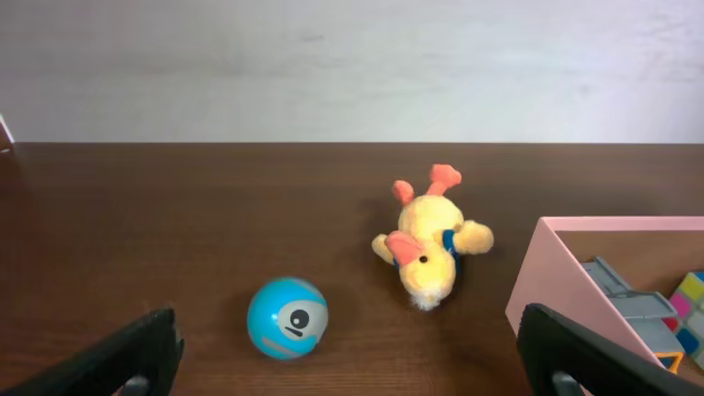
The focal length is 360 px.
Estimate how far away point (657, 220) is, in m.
0.265
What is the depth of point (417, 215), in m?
0.347
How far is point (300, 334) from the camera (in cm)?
24.3
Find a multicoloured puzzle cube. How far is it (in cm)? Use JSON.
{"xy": [685, 325], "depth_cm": 27.9}
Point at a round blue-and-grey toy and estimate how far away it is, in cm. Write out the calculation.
Position in the image: (287, 315)
Edges: (287, 277), (287, 359)
Size in the image = 359 - 277 = 82 px
Physical size ≈ 5.6 cm
Depth = focal length × physical size / size in the image = 360 × 5.6 / 82 = 24.6 cm
